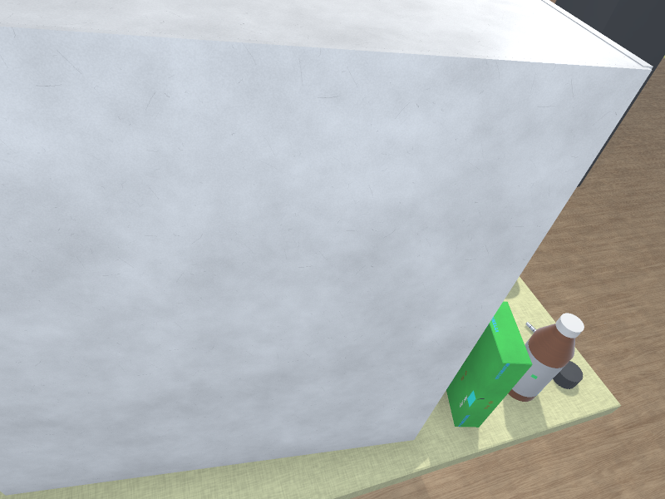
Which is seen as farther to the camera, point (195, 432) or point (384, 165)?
point (195, 432)

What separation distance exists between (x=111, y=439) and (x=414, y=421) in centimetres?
34.3

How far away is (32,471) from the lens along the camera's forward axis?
0.46m

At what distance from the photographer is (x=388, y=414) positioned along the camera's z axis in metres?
0.52

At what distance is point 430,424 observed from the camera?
0.62 meters

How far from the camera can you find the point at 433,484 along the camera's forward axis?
1290 mm

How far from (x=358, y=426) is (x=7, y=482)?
0.39 meters

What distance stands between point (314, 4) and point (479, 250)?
0.20 m

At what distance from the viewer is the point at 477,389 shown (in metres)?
0.56

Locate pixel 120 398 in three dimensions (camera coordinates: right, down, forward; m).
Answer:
(-0.189, 0.133, 0.393)

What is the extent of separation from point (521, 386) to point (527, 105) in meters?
0.51

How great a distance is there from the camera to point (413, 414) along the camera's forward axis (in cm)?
53.8

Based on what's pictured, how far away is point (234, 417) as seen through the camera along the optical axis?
0.46 m

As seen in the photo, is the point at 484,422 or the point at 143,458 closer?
the point at 143,458

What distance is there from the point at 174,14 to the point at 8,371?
0.29 meters

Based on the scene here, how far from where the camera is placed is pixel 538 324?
0.78 meters

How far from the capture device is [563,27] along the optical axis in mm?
282

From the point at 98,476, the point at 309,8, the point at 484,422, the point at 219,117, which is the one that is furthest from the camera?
the point at 484,422

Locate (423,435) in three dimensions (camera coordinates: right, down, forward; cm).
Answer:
(12.5, 25.5, 60.8)

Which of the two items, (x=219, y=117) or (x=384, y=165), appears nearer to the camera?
(x=219, y=117)

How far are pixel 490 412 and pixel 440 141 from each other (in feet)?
1.52

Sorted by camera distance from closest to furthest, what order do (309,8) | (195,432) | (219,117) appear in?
(219,117)
(309,8)
(195,432)

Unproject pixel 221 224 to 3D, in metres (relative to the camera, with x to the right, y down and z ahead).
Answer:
(-0.068, -0.015, 0.271)
